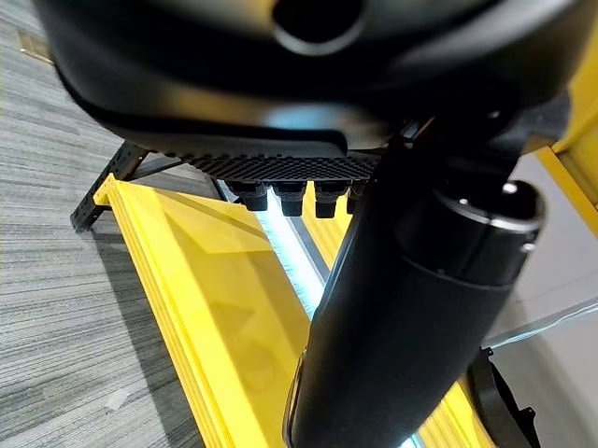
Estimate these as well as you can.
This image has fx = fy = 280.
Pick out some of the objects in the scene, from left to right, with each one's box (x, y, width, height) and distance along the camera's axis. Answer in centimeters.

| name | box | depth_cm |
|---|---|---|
| black curved plastic part | [36, 0, 559, 133] | 4.9 |
| yellow metal shelf | [94, 175, 214, 273] | 64.8 |

